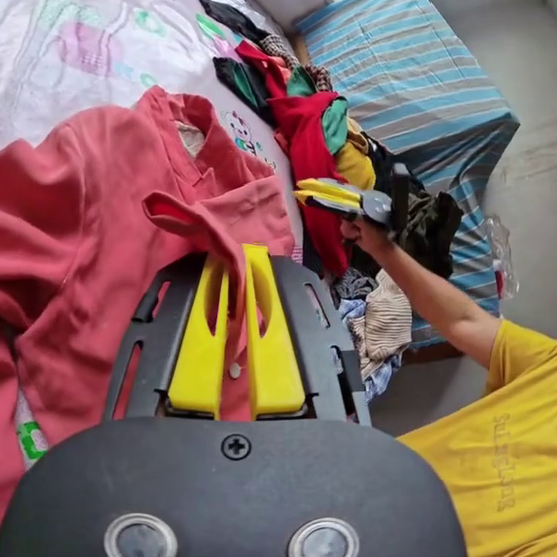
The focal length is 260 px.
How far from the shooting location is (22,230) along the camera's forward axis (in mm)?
147

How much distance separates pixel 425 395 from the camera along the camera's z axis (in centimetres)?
187.2

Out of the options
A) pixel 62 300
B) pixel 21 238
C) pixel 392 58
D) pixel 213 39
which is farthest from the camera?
pixel 392 58

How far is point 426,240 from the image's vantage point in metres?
1.101

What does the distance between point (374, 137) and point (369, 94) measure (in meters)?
0.284

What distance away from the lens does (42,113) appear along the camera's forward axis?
0.612 feet

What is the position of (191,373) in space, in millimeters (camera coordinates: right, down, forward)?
(-24, 28, 69)

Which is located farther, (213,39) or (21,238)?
(213,39)

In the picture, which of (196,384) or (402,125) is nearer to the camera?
(196,384)

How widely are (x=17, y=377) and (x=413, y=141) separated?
1.669 meters

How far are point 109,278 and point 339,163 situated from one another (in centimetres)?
75.4

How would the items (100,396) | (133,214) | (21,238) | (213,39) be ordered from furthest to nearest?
1. (213,39)
2. (133,214)
3. (100,396)
4. (21,238)

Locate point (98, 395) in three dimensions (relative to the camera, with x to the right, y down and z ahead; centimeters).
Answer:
(-18.4, 13.2, 21.6)

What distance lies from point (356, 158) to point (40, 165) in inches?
33.98

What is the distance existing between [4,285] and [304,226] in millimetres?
751

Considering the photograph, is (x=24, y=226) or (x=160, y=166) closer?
(x=24, y=226)

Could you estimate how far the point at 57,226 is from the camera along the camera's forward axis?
183 mm

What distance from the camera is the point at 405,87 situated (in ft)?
3.786

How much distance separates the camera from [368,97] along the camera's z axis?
49.45 inches

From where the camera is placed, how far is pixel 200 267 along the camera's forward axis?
10.2 centimetres

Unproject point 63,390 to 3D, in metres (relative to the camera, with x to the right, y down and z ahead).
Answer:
(-0.199, 0.117, 0.180)

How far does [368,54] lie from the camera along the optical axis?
1.223m

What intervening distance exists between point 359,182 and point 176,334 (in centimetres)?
85.0
